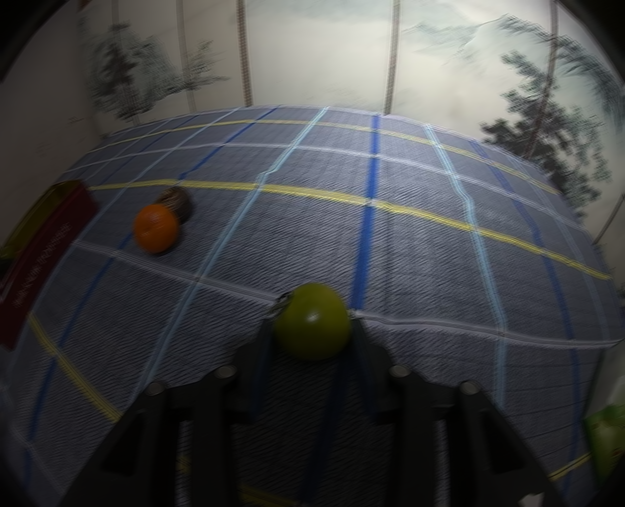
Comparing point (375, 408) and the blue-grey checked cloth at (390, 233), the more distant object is the blue-grey checked cloth at (390, 233).
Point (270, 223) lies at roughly 18.3 centimetres from the camera.
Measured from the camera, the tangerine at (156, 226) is 14.6 centimetres away.
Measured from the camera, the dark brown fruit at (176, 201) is 17.5 centimetres away.
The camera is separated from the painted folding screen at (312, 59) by 55.5 centimetres.
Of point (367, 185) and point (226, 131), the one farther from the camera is point (226, 131).
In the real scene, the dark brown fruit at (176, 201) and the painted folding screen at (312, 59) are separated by 72.4 centimetres, point to point.
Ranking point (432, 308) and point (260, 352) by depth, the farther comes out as point (432, 308).
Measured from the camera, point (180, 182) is 23.3 centimetres away.
